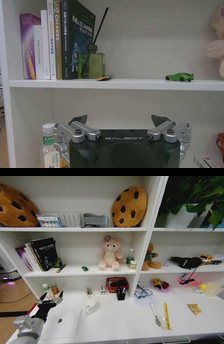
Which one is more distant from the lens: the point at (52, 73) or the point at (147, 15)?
the point at (147, 15)

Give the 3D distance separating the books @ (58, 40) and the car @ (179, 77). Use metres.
0.375 m

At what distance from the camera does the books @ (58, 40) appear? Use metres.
0.414 m

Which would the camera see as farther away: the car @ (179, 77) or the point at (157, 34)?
the point at (157, 34)

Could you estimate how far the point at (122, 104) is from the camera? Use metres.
0.611 m

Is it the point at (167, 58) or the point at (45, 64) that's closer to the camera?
the point at (45, 64)

